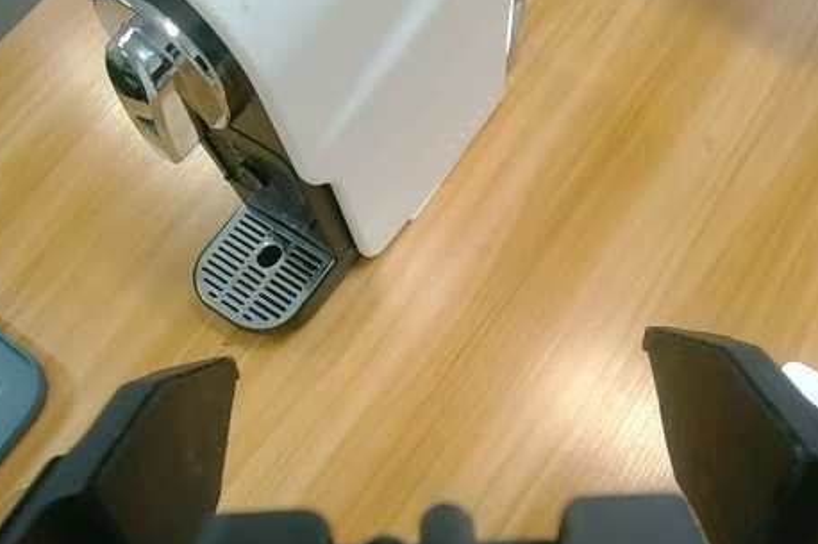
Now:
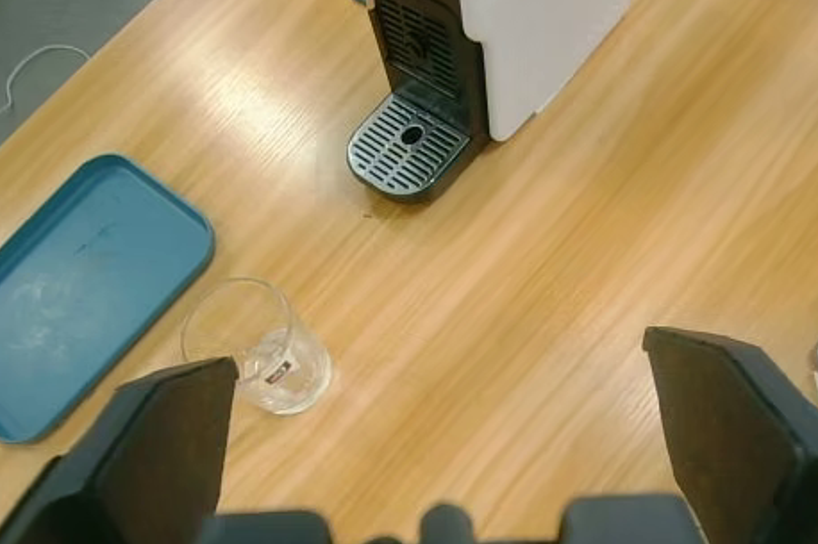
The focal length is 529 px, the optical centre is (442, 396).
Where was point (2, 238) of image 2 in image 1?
out of view
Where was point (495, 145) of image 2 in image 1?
[367, 261]
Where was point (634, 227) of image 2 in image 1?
[522, 352]
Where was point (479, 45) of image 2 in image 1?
[324, 186]
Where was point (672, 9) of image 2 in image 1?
[552, 94]
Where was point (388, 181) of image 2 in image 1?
[244, 312]
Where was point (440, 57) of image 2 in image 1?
[284, 187]
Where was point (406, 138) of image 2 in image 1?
[262, 259]
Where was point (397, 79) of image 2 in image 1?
[245, 194]
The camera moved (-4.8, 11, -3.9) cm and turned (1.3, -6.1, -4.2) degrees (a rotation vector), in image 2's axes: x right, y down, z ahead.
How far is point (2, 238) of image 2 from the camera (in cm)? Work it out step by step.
Match in image 1: out of view, so can't triangulate
Depth by eye ≈ 47.9 cm
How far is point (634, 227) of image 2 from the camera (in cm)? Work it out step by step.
Match in image 1: (522, 352)
Lens distortion: small
Corrected for the turn = (522, 352) rotated by (-1.3, 6.1, 4.2) degrees = (583, 371)
Parallax in y = 371 - 227 = 144 px
Pixels from centre = 371 - 396 = -25 px
Depth = (focal length × move down - pixels from centre × move ahead) / parallax = (529 × 11 - (-25) × (-3.9)) / 144 = (5819 - 97.5) / 144 = 5721.5 / 144 = 39.7 cm
